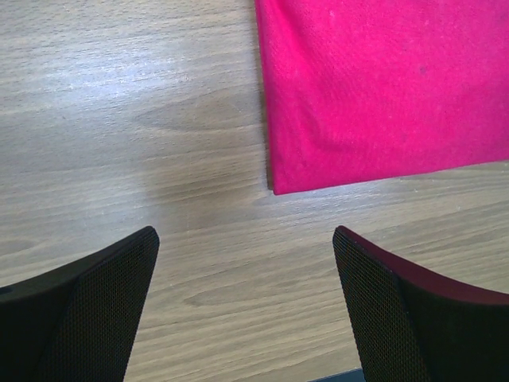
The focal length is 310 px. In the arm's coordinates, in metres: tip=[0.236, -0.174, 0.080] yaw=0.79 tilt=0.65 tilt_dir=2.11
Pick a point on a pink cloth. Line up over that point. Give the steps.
Pink cloth: pixel (384, 89)
Where the gripper would land: (229, 192)
Gap right in the picture ≈ 0.109 m
Gap up in the picture ≈ 0.069 m
Picture right, in the arm's axes = (cos(yaw), sin(yaw)) = (cos(0.79), sin(0.79)) = (0.704, 0.710)
Picture up, in the arm's axes = (-sin(yaw), cos(yaw)) = (-0.710, 0.704)
Move = gap right * picture right + gap up * picture up = 0.109 * (0.704, 0.710) + 0.069 * (-0.710, 0.704) = (0.028, 0.126) m
Goal = tip + move = (0.236, -0.174) + (0.028, 0.126) = (0.264, -0.048) m
Distance to move = sqrt(0.028^2 + 0.126^2) = 0.129 m
Lined up to begin with (within 0.02 m)? 0.129 >= 0.02, so no
